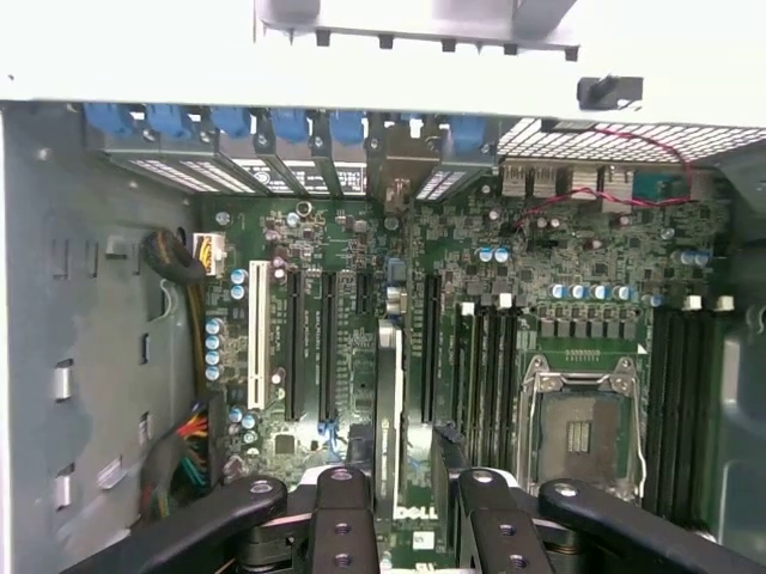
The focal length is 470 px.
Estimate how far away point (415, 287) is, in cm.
28.5
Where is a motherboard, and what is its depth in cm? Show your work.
Position in the image: (496, 313)
Edge pixels: (209, 388), (700, 349)
Size in the image = sqrt((700 - 209)^2 + (388 - 349)^2) = 493 px
Actual size ≈ 30.2 cm
Depth = focal length * actual size / size in the image = 470 * 30.2 / 493 = 28.8 cm
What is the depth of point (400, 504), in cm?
29.0
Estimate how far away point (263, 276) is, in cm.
26.8
